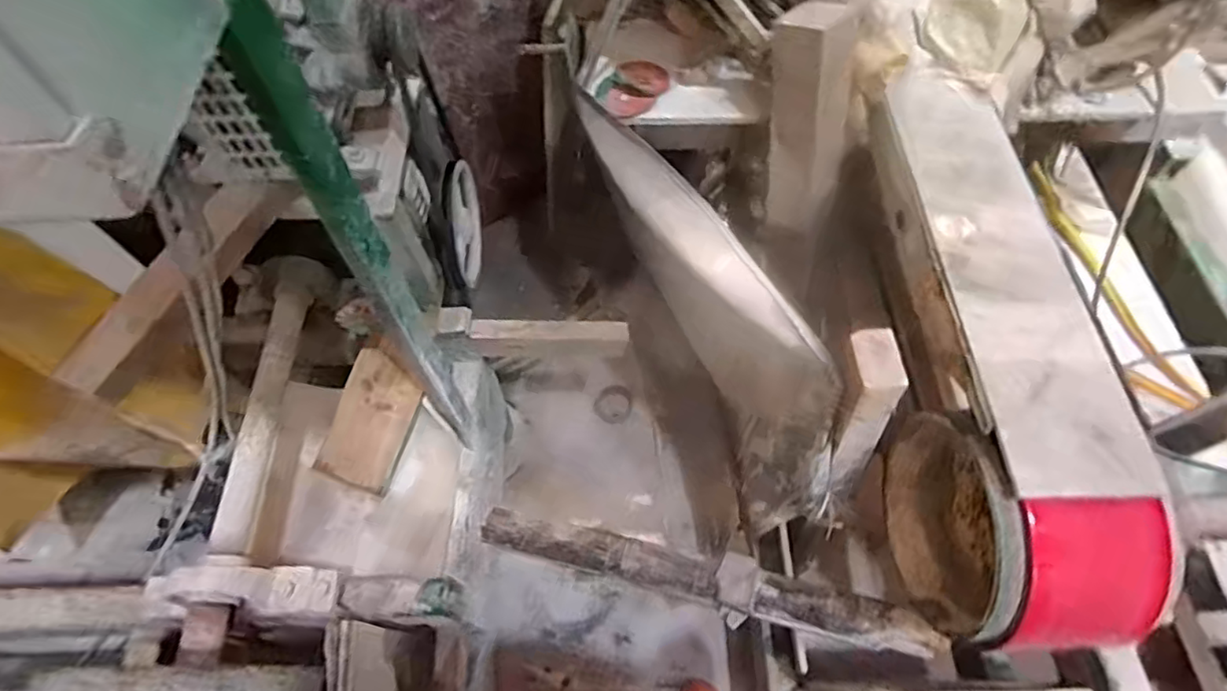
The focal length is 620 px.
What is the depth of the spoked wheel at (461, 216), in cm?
102.9
